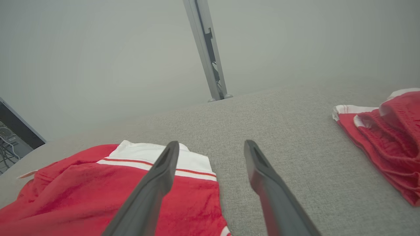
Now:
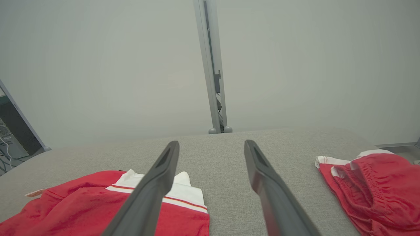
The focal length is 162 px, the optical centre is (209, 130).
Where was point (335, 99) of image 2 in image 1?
[347, 46]
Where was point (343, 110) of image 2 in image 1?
[356, 58]
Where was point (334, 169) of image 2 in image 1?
[358, 118]
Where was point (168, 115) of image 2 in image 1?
[161, 90]
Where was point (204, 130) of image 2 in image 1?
[203, 100]
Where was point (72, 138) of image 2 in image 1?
[69, 129]
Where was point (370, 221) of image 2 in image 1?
[414, 175]
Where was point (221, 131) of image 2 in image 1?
[222, 100]
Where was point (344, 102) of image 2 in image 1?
[357, 48]
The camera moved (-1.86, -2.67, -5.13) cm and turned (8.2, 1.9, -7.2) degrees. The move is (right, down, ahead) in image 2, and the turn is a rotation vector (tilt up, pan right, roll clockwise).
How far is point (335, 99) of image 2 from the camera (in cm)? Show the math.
In image 1: (347, 46)
Lens distortion: too large to triangulate
Depth ≈ 66.7 cm
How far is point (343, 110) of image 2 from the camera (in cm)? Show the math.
In image 1: (356, 58)
Lens distortion: too large to triangulate
Depth ≈ 68.7 cm
